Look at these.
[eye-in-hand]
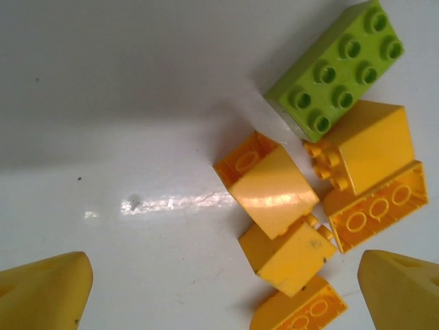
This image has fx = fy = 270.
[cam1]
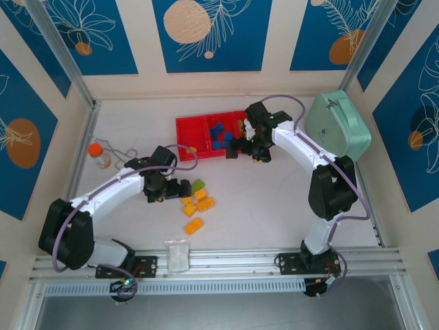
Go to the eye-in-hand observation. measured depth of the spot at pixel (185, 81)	13.0 cm.
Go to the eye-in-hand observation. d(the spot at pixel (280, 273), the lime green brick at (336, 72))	10.4 cm.
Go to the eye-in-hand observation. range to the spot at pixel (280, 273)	14.4 cm.
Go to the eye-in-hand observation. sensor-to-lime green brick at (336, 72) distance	12.3 cm.
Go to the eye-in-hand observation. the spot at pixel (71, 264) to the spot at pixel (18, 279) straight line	1.4 cm.
